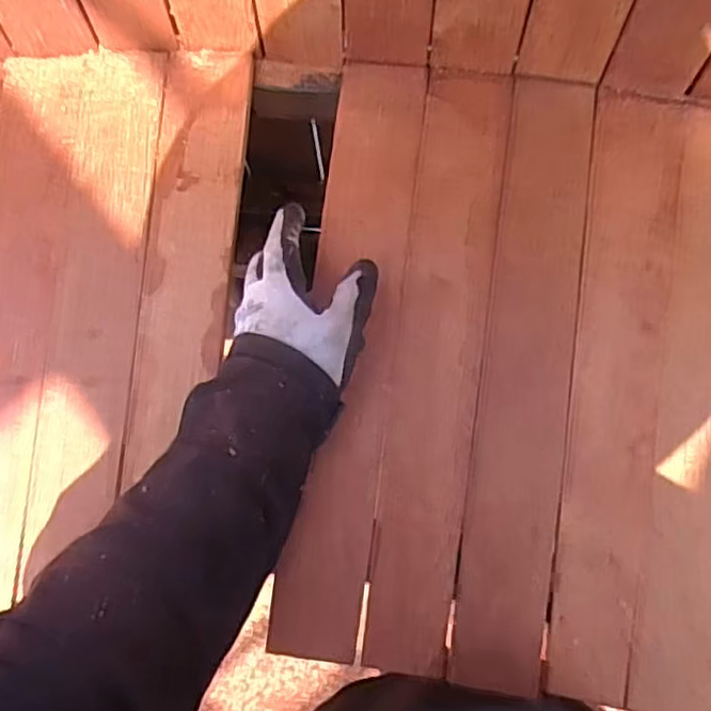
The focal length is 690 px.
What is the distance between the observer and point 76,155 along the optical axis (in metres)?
0.522

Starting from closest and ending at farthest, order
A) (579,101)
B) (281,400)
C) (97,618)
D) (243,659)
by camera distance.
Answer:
(97,618) < (281,400) < (579,101) < (243,659)

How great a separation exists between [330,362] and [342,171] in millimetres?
167

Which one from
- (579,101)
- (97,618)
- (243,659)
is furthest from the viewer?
(243,659)

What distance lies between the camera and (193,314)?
0.479m

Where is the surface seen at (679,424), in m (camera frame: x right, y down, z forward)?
(0.207, 0.044, 0.442)

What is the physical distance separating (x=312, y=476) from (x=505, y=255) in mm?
202

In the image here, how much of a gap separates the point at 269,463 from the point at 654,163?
34.9 centimetres

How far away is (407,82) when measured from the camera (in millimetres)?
529

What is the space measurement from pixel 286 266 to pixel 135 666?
0.801 feet

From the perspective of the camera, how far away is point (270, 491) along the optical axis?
0.393 meters

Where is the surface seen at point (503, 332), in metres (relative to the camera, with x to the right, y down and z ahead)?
(0.100, -0.015, 0.466)

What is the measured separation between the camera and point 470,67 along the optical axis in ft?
1.732

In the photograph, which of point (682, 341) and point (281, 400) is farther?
point (682, 341)

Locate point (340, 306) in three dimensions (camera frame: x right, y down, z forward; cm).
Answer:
(-1.0, -3.0, 42.9)

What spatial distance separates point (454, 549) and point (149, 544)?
0.184 meters

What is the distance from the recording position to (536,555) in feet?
1.384

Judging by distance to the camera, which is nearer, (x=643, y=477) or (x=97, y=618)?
(x=97, y=618)

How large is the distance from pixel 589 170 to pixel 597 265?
7.6cm

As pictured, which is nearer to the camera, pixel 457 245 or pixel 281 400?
pixel 281 400

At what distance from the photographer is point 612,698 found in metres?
0.397

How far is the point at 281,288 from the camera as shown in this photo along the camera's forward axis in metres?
0.433

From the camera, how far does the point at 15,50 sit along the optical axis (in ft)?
1.782
